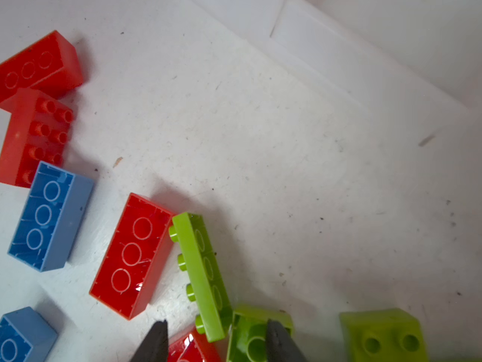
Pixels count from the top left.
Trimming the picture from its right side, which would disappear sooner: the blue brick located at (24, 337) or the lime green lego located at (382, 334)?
the lime green lego
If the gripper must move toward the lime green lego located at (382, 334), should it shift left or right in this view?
right
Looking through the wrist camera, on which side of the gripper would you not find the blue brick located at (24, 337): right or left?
right
